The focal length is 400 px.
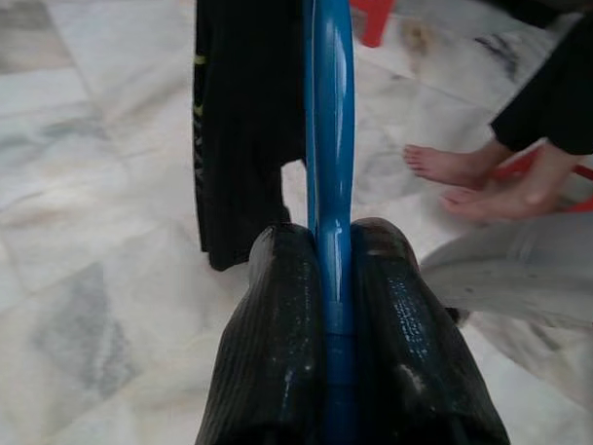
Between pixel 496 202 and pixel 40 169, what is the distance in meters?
1.01

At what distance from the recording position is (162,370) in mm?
743

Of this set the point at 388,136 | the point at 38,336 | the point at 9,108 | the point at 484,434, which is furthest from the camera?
the point at 388,136

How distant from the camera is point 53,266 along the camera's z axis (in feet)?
2.54

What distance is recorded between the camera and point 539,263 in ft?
1.00

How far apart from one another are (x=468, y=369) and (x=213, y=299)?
2.605 ft

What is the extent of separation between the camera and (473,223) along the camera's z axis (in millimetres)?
1019

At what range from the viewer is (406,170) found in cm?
104.8

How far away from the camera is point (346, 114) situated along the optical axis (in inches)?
3.40

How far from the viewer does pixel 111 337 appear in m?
0.74

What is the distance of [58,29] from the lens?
988 mm

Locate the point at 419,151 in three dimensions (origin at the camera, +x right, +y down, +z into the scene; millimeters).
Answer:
(337, -194, 1065)

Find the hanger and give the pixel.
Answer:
[329,130]

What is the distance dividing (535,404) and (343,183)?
1040 mm

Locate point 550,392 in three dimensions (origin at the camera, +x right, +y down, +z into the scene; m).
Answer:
(0.584, 0.391, 0.893)

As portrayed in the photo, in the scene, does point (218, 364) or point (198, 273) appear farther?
point (198, 273)

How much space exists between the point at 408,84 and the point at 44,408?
3.867 ft
